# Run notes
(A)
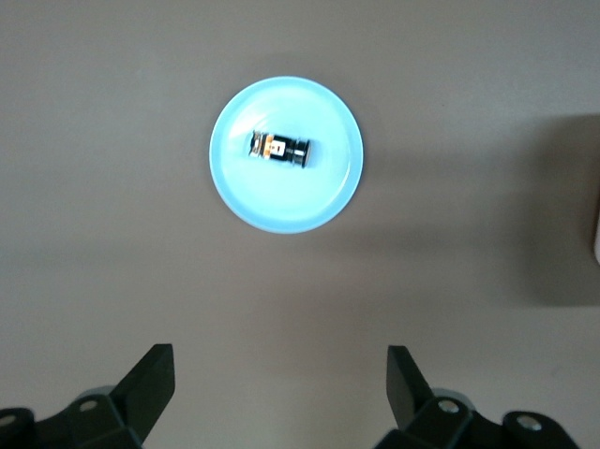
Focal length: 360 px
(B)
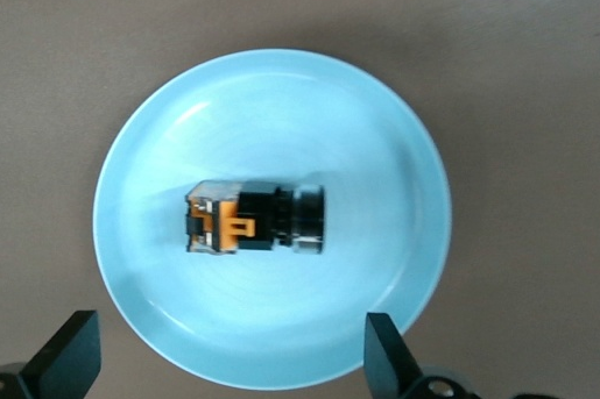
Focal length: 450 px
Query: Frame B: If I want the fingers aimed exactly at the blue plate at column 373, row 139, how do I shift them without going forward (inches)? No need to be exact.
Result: Right: 3 in and up: 3 in
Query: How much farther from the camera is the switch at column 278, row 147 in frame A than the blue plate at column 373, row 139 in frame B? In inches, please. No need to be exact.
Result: 7 in
